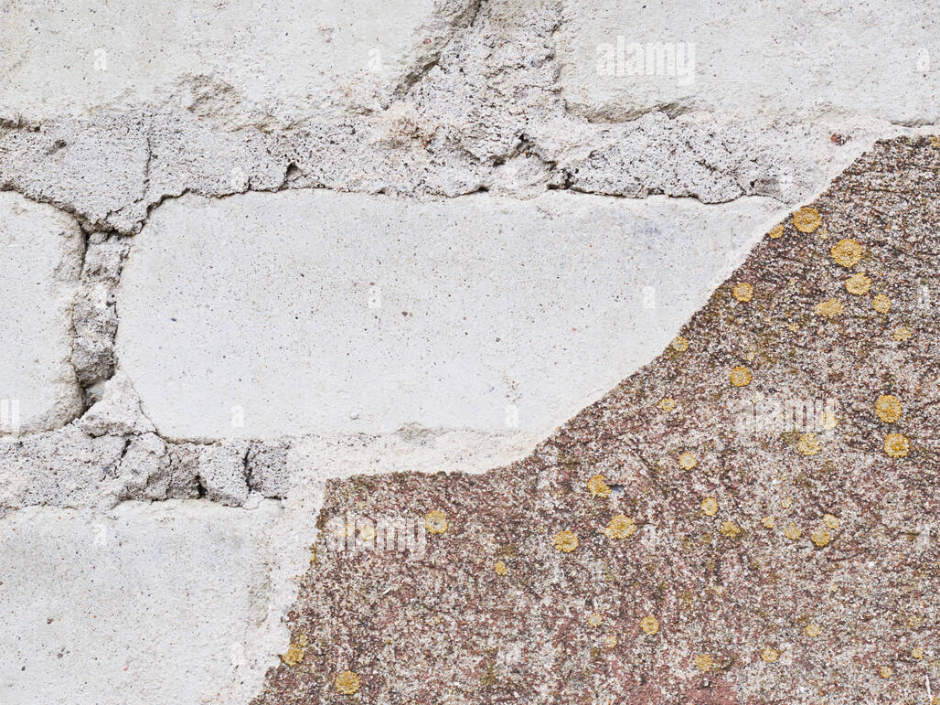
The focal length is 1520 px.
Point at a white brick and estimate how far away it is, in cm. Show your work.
Position in the image: (407, 308)
Edge pixels: (122, 334), (722, 278)
Size in the image = √((722 − 122)² + (334 − 278)²) = 603 px
Actual size ≈ 21.7 cm
Depth = focal length × actual size / size in the image = 1520 × 21.7 / 603 = 54.7 cm
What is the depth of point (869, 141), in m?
0.538
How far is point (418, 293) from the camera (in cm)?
54.6
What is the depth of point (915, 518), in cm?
52.4
